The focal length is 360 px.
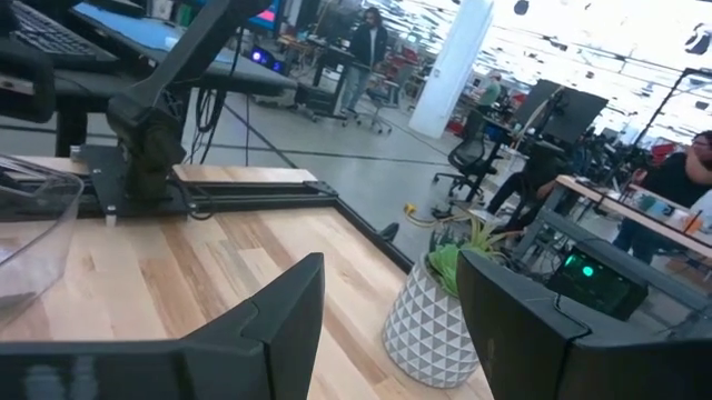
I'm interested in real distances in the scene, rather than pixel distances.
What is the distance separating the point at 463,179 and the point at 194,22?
390.7 centimetres

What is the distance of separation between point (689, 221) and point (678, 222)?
57 millimetres

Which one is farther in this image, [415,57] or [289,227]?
[415,57]

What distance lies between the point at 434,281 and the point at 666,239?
3149mm

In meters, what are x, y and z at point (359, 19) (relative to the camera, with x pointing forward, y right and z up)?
(4.871, 0.031, 2.460)

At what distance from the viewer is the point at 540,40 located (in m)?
5.01

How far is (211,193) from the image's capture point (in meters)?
0.63

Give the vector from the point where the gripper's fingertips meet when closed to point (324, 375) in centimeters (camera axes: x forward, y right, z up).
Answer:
(29.6, -4.8, -17.7)

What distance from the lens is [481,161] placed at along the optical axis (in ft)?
12.34

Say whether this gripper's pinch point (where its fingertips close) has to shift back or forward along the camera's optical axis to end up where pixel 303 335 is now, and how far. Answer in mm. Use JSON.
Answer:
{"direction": "back", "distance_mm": 32}

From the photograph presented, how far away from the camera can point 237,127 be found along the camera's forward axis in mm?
3718

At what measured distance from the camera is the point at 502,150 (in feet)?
11.93

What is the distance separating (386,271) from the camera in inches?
25.50

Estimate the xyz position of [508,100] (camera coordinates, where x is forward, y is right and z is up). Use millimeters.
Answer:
(5182, 2179, 1448)

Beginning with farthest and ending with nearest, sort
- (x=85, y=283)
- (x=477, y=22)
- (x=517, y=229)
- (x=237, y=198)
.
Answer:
(x=477, y=22) > (x=517, y=229) > (x=237, y=198) > (x=85, y=283)

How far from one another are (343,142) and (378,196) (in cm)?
142.8

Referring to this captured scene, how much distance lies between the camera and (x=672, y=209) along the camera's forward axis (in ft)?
8.33

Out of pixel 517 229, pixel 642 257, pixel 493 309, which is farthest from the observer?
pixel 517 229

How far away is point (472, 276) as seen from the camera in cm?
9.3

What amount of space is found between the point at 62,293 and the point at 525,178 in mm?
3460

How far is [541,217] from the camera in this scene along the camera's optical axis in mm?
2907

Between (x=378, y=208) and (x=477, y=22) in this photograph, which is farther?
(x=477, y=22)

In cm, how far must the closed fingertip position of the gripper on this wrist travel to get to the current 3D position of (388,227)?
61.7

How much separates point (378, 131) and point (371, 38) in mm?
1391

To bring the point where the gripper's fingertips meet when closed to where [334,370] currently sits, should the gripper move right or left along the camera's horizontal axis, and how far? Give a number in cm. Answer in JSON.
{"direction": "left", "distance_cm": 3.7}

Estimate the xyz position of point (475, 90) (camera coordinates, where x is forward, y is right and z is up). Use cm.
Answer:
(554.5, 181.5, 170.2)

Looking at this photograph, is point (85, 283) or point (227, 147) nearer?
point (85, 283)
